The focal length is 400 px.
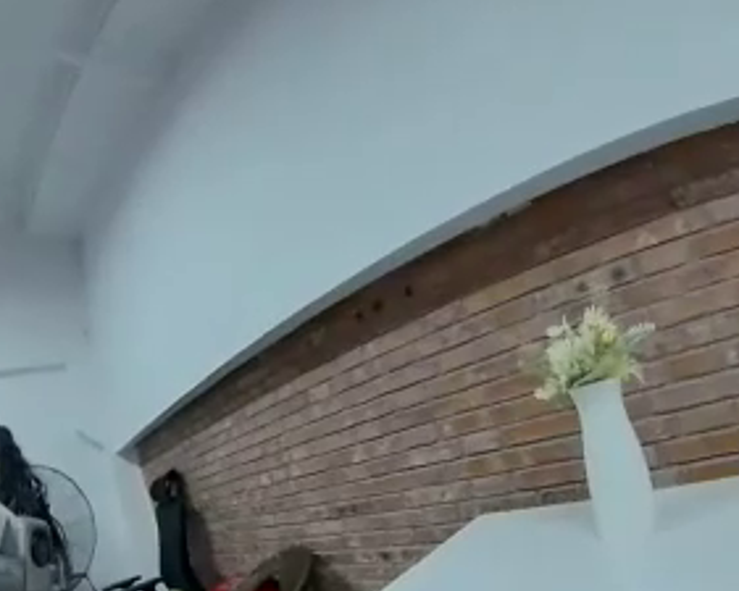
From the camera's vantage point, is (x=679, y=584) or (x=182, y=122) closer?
(x=679, y=584)

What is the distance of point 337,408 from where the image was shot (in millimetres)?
1316

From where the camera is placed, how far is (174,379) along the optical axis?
186.8cm

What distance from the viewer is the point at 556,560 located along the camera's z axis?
43.0cm

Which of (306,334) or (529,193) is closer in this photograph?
(529,193)

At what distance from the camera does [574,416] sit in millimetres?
816

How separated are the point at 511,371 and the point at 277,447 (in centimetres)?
103.1

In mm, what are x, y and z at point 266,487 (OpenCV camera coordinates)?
(-465, 789, 1558)

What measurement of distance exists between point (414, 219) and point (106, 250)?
8.436 ft

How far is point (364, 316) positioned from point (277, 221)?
0.441 metres

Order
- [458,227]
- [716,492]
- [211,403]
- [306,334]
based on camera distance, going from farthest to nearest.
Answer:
[211,403] → [306,334] → [458,227] → [716,492]

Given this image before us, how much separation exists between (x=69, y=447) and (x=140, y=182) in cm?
184.1

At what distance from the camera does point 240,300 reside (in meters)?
1.502

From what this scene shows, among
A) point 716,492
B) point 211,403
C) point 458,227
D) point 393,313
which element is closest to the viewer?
point 716,492

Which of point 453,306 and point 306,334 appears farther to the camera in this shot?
point 306,334

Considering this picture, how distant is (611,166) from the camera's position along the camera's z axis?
85.7 centimetres

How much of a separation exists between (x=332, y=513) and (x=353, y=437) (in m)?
0.327

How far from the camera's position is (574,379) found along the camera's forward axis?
1.596 ft

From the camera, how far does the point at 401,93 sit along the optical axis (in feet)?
3.656

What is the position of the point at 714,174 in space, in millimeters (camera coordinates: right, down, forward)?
(710, -321, 707)

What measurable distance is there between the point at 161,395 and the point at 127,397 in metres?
0.598

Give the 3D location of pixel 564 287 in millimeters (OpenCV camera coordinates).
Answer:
(450, -38, 890)

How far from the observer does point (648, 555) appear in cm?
34.6
